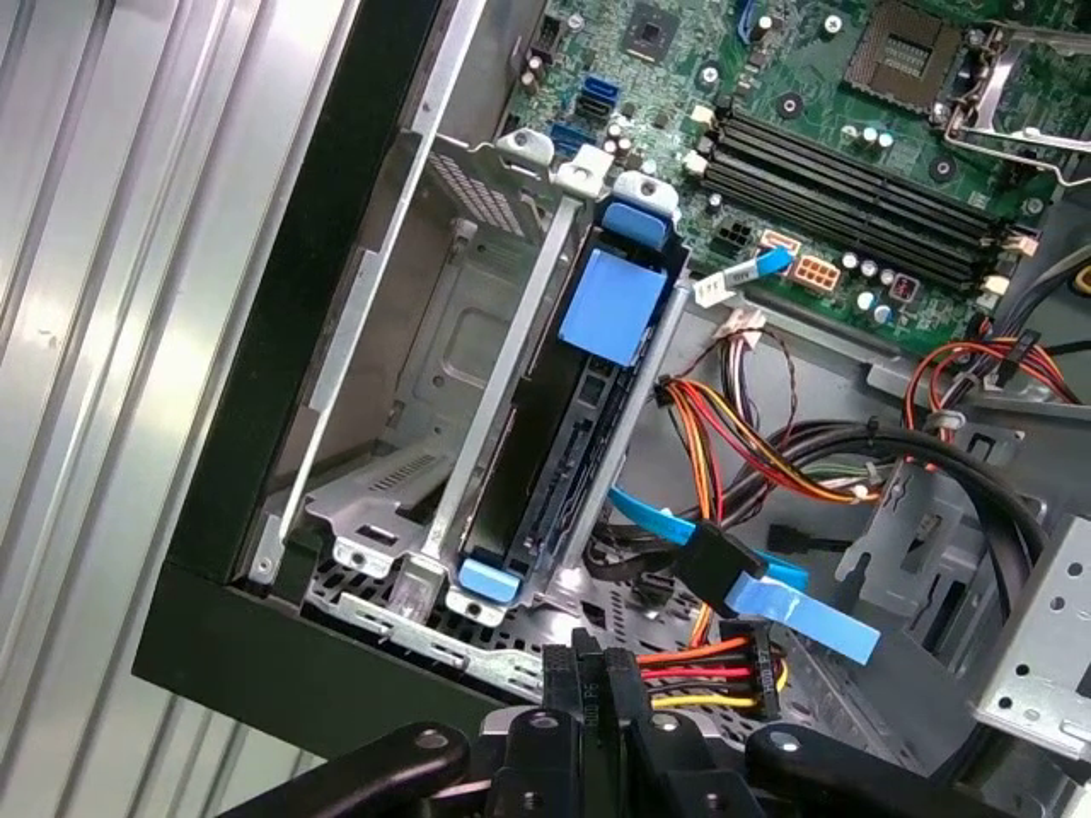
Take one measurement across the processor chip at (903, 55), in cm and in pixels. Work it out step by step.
True size ≈ 4.1 cm
Opposite edges: (863, 38), (947, 75)
Apparent size = √((947 − 863)² + (75 − 38)²) = 92 px
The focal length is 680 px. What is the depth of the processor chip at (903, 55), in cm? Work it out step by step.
Depth = focal length × true size / apparent size = 680 × 4.1 / 92 = 30.3 cm
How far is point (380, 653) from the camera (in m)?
0.180
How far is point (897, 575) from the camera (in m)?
0.281
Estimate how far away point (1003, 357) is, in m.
0.276
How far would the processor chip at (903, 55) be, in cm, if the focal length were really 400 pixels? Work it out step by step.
Depth = focal length × true size / apparent size = 400 × 4.1 / 92 = 17.8 cm
